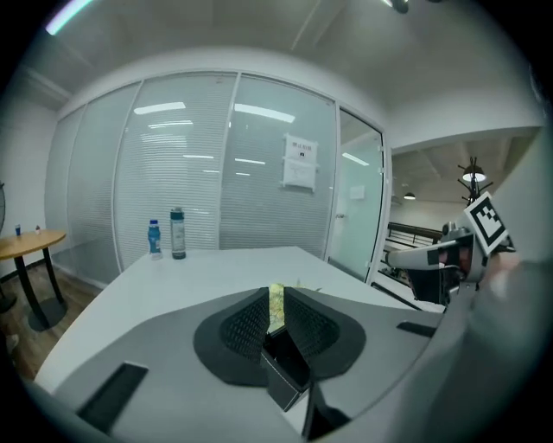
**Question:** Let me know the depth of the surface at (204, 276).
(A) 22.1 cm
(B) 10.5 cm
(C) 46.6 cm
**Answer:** C

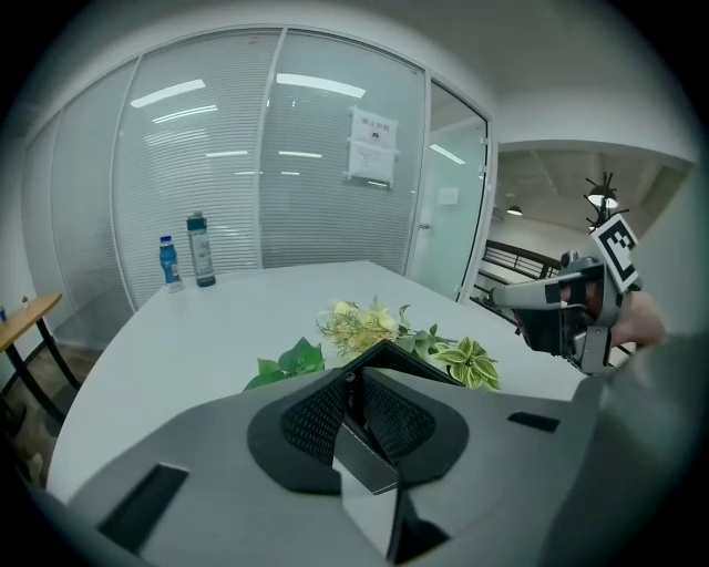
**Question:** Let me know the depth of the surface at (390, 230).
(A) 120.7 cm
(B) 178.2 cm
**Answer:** A

